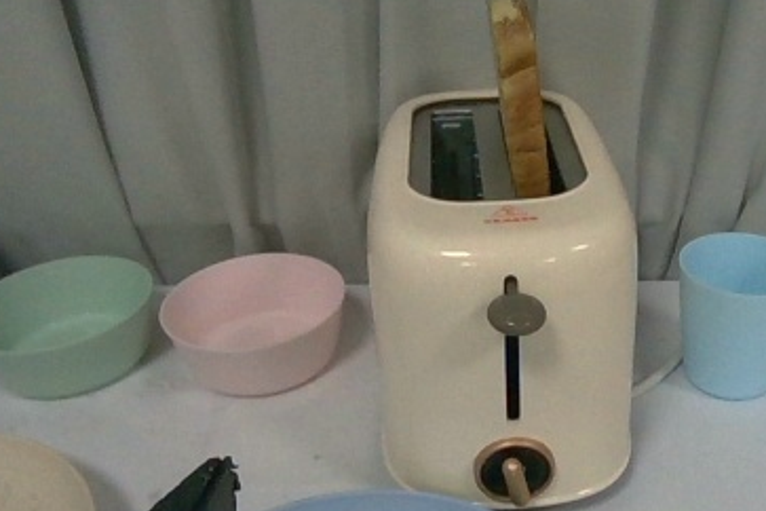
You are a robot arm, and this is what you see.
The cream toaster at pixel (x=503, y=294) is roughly 12.2 centimeters across.
